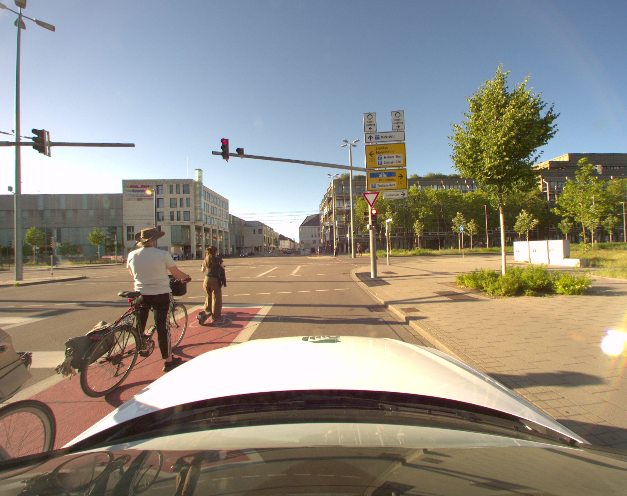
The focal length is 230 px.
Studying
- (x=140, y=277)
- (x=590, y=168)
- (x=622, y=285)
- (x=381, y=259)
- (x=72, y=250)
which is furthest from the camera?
(x=72, y=250)

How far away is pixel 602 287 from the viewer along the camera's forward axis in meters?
6.33

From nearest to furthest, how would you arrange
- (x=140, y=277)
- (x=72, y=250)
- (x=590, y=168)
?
(x=140, y=277) → (x=590, y=168) → (x=72, y=250)

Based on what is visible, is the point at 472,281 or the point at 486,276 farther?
the point at 486,276

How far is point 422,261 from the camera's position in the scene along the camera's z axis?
20.5m

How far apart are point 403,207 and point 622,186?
187ft

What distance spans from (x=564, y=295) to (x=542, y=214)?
7418 cm

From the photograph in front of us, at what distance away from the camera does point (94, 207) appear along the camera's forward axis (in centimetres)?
5980

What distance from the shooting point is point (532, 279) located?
6.42 m

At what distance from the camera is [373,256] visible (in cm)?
2971

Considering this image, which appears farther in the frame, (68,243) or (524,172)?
(68,243)

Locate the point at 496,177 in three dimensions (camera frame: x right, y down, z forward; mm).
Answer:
(5463, -2081, 7163)

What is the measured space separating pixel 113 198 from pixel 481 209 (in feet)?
304

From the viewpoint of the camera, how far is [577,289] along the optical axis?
639 centimetres

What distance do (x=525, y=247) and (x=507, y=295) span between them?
42.4ft

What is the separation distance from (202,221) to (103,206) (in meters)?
23.2

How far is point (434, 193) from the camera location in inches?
2158

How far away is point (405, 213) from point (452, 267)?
1755 inches

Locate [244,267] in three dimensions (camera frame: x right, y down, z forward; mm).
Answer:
(-6033, 1737, 19404)

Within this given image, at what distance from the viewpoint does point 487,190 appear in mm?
7408

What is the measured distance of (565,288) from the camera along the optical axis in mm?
5921

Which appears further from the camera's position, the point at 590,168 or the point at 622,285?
the point at 590,168

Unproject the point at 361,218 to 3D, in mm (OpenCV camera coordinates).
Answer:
(11268, -7134, 60696)
